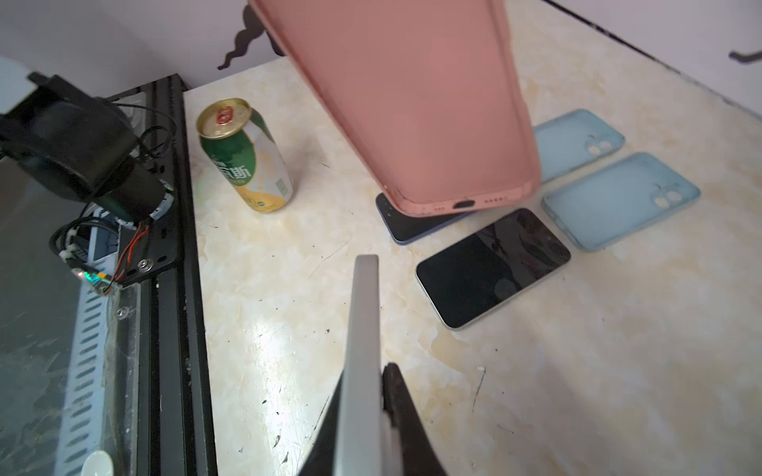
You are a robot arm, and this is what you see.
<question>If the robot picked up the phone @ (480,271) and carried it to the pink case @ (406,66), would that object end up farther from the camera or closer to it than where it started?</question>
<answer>closer</answer>
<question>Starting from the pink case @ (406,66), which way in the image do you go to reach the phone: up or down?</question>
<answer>down</answer>
